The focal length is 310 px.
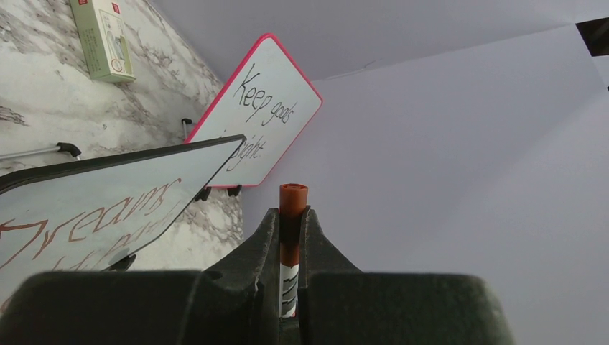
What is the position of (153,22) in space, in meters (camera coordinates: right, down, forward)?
(-0.291, -0.289, 0.581)

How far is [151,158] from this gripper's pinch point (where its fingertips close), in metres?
0.132

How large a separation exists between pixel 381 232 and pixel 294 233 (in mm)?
679

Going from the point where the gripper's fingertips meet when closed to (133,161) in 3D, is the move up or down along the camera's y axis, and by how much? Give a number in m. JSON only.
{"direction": "up", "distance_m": 0.028}

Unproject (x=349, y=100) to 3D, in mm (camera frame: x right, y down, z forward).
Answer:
(118, -213, 882)

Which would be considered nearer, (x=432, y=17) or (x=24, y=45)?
(x=24, y=45)

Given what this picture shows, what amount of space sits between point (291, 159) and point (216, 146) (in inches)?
22.11

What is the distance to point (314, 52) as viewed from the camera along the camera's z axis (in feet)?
2.634

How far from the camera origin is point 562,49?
0.770m

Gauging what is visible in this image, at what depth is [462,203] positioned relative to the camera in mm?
746

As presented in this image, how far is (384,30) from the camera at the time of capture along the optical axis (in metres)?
0.749

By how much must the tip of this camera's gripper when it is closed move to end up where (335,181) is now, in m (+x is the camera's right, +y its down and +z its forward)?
(0.083, -0.004, 0.690)

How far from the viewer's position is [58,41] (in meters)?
0.379

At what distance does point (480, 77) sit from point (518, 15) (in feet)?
0.511

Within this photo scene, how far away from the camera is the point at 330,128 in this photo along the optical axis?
87.6cm

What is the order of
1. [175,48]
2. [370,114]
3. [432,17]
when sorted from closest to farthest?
[175,48]
[432,17]
[370,114]

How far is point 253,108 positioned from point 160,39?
0.237m

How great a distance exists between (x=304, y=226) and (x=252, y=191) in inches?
30.79

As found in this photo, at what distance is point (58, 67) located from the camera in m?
0.374

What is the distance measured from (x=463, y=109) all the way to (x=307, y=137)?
0.416 m

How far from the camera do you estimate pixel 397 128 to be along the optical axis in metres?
0.831

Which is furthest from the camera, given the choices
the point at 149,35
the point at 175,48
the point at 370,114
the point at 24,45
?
the point at 370,114

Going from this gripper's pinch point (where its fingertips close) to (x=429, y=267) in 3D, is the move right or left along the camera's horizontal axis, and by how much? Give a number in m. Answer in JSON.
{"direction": "right", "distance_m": 0.297}

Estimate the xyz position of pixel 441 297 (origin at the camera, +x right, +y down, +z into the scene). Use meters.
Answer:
(0.015, 0.013, 0.034)

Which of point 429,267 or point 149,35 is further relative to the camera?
point 429,267

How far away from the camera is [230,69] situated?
82.1cm

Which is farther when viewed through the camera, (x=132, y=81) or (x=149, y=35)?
(x=149, y=35)
